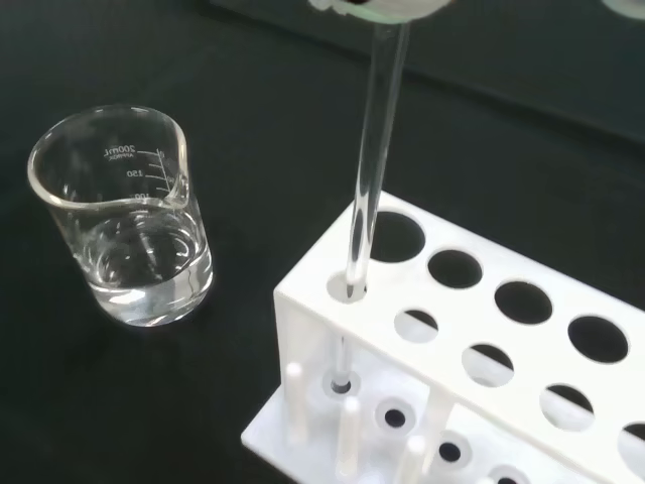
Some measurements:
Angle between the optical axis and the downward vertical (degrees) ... 40°
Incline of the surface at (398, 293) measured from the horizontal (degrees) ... 1°
